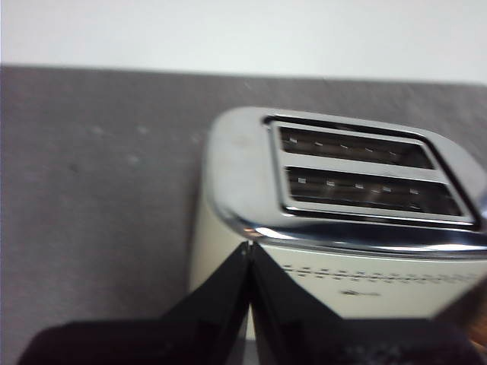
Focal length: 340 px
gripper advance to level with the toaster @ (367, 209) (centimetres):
10
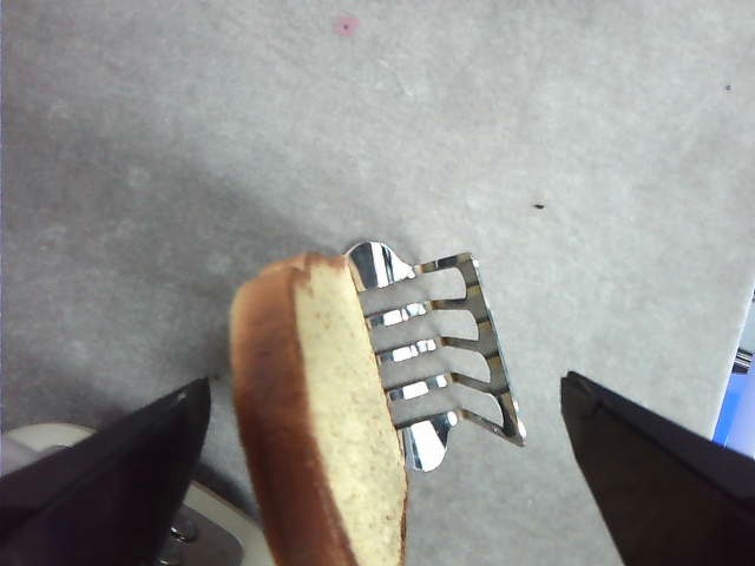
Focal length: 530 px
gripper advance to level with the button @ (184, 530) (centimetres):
6
